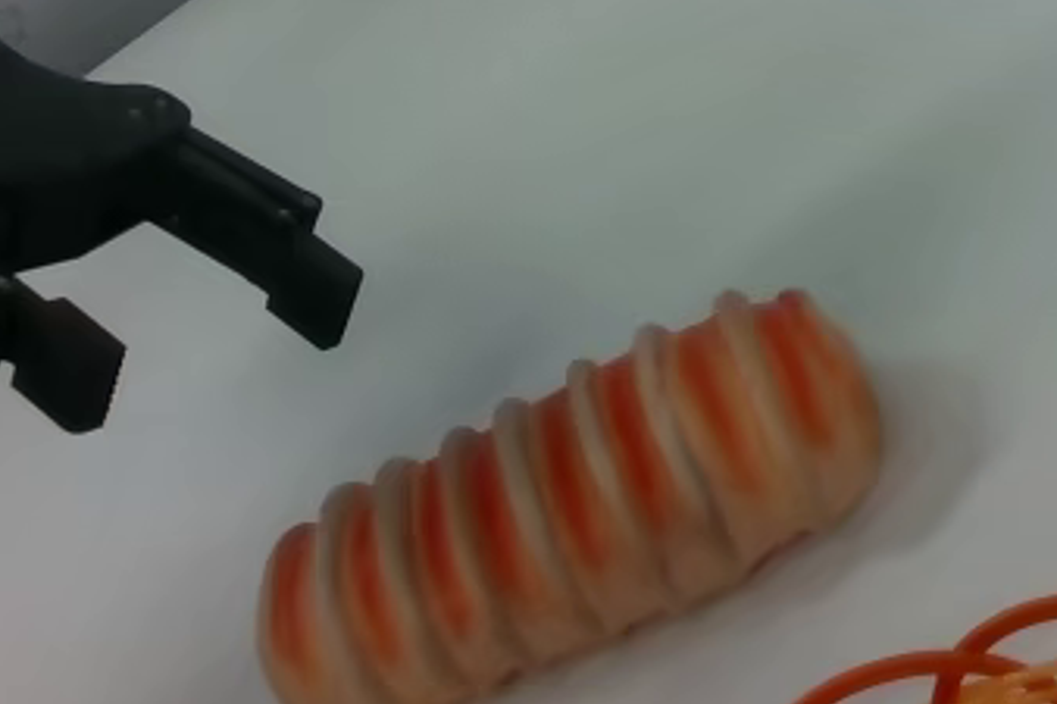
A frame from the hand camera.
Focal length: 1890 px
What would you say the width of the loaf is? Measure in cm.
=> The true width of the loaf is 6 cm.
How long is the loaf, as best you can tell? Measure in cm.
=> From one end to the other, the loaf is roughly 15 cm.
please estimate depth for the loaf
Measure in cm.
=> Relative to the camera, the loaf sits at a depth of 40 cm.
